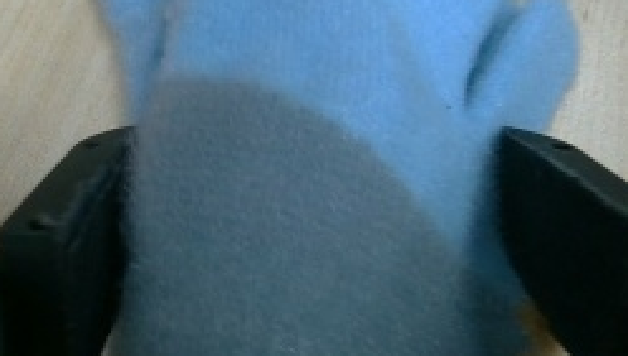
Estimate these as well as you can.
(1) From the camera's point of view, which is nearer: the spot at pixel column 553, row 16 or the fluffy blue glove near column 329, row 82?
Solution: The fluffy blue glove near column 329, row 82.
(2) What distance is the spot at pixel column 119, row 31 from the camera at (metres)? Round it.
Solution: 0.10 m.
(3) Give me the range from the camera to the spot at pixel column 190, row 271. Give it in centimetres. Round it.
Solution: 8 cm.
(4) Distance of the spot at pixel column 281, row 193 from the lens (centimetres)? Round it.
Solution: 8 cm.
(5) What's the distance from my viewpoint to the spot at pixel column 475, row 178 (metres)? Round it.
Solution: 0.09 m.
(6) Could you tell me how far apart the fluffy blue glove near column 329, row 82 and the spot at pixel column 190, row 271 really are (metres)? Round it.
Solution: 0.03 m.
